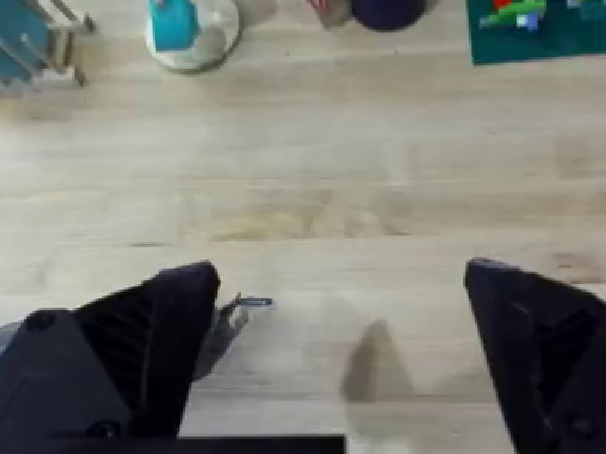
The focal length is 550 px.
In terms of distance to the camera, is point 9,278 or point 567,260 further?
point 9,278

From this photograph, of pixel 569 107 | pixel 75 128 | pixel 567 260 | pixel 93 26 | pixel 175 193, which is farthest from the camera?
pixel 93 26

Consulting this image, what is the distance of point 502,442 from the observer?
40.2cm

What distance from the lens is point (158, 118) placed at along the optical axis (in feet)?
1.82

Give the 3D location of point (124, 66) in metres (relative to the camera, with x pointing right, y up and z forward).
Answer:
(-0.184, 0.166, 0.585)

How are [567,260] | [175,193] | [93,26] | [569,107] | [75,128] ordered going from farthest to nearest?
[93,26]
[75,128]
[175,193]
[569,107]
[567,260]

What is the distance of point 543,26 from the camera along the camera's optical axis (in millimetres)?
501

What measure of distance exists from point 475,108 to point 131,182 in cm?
32.9

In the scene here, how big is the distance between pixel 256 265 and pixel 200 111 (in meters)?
0.17

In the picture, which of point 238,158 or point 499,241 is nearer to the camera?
point 499,241

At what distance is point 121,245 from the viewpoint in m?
0.52

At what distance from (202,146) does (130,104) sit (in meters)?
0.10

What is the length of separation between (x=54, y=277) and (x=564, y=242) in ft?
1.48

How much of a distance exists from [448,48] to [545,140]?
0.13 metres

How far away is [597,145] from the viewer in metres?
0.46

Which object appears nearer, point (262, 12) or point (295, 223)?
point (295, 223)

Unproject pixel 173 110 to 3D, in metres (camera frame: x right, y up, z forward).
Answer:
(-0.127, 0.115, 0.555)

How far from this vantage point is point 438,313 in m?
0.44

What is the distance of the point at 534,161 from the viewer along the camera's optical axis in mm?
464

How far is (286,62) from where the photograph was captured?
0.55 metres

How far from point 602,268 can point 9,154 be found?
1.857ft

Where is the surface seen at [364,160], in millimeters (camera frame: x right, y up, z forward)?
(56, 61, 496)

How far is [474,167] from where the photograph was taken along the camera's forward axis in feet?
1.55
